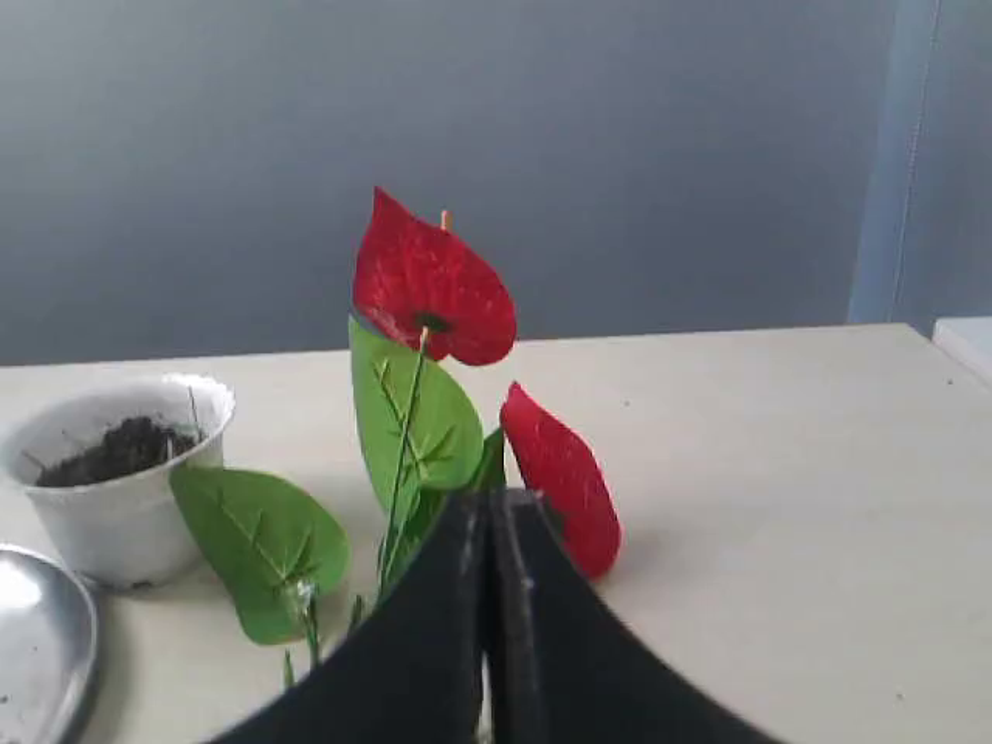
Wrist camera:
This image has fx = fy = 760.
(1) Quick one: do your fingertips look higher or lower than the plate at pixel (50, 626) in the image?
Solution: Higher.
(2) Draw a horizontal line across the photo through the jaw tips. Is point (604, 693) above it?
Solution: No.
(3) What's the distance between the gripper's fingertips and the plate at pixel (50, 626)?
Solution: Approximately 38.1 cm.
